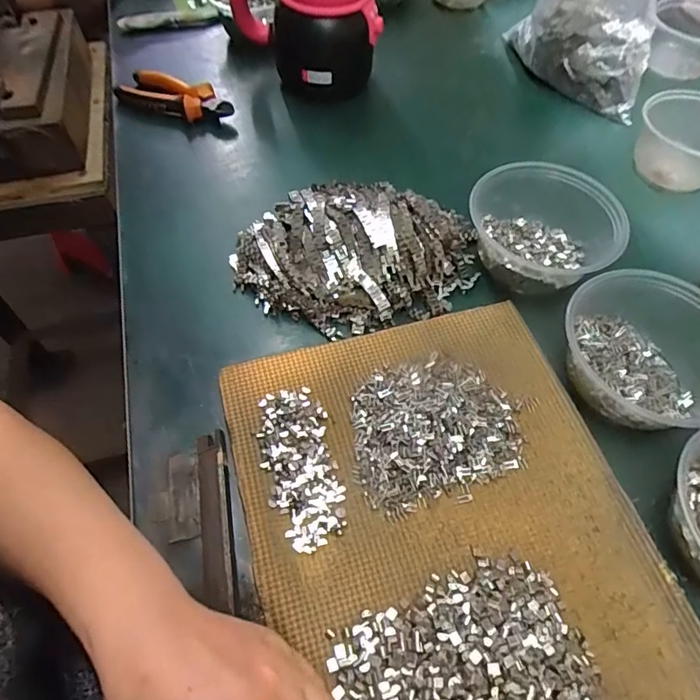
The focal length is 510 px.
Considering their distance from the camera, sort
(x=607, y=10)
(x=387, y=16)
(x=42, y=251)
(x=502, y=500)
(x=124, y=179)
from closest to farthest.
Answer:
(x=502, y=500), (x=124, y=179), (x=607, y=10), (x=387, y=16), (x=42, y=251)

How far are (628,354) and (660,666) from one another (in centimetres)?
22.0

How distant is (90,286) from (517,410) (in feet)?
3.660

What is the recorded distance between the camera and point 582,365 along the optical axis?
39.3cm

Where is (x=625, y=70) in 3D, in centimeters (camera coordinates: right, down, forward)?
(32.1, -32.6, 59.2)

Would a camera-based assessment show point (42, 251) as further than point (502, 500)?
Yes

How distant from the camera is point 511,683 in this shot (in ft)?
0.947

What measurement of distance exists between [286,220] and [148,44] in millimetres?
420

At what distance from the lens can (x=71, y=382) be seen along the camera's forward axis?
132.7 centimetres

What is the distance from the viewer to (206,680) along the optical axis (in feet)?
0.743

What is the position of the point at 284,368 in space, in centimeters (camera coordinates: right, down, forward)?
(-5.3, 1.5, 41.0)

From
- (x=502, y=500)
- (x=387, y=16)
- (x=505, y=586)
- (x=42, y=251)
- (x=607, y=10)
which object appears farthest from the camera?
(x=42, y=251)

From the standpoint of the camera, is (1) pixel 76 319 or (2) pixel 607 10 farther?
(1) pixel 76 319

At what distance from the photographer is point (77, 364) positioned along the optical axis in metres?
1.294

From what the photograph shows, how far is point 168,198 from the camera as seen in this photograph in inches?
20.59

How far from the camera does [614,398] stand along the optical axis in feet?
1.242

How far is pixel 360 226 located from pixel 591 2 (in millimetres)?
423

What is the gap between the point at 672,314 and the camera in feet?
1.357

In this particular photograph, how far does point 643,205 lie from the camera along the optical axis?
1.929 ft

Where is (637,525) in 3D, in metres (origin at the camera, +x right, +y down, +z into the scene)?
(0.201, 0.123, 0.356)

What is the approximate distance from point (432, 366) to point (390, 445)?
81mm

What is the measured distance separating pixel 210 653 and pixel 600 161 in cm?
66.6
